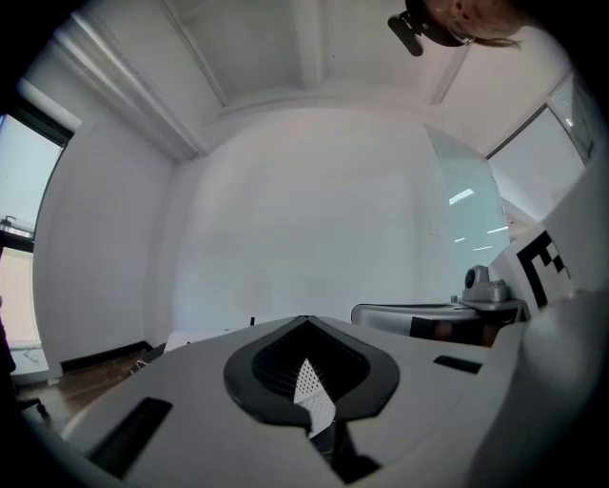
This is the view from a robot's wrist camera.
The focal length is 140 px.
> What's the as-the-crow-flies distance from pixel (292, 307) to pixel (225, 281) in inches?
18.1
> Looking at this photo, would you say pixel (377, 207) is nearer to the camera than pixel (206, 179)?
Yes.
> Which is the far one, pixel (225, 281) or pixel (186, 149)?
pixel (186, 149)
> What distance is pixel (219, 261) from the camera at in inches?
33.9
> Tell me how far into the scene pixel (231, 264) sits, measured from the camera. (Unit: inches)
33.5
